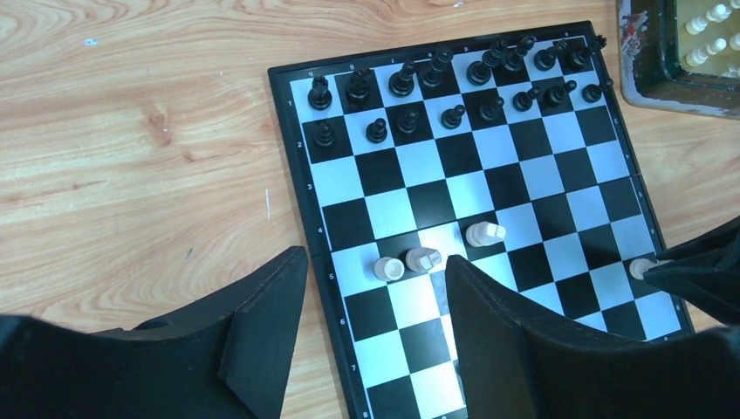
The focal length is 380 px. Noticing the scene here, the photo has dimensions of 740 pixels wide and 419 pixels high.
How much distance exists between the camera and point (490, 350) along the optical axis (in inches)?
3.47

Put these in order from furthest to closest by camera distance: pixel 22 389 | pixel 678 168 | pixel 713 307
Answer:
1. pixel 678 168
2. pixel 713 307
3. pixel 22 389

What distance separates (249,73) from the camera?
0.287 metres

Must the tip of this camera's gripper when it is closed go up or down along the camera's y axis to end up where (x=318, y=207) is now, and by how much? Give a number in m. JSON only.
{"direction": "up", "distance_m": 0.023}

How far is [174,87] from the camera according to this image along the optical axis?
277mm

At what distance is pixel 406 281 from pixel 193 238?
15.3cm

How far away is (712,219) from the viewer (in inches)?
13.23

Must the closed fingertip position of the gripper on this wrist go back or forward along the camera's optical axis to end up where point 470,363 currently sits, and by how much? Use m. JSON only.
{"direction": "back", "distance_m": 0.043}

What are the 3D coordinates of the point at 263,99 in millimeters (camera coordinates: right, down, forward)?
(-87, -86, 286)

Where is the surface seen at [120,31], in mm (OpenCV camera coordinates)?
(-190, -135, 276)

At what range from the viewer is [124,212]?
25.9cm

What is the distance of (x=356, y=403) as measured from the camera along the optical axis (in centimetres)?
25.1

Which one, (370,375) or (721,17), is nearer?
(370,375)

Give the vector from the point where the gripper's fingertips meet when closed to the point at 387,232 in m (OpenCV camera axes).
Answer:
(0.008, -0.005, 0.121)

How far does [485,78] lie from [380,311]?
0.193 m

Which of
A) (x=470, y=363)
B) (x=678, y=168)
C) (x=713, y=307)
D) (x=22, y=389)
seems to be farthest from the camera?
(x=678, y=168)

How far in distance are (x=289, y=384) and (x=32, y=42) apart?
303 millimetres

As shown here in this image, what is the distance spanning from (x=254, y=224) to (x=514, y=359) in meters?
0.231

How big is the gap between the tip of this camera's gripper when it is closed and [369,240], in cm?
11.8

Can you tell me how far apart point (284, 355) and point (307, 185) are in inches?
6.46

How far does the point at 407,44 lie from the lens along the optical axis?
0.312 m

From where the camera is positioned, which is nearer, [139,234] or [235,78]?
[139,234]

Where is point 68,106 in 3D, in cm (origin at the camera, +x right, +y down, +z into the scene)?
(-21.8, -7.5, 26.3)

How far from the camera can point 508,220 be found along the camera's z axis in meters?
0.286

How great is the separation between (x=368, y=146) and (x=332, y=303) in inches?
4.53

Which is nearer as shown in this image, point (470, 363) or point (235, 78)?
point (470, 363)

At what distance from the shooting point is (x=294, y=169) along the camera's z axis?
0.877 ft
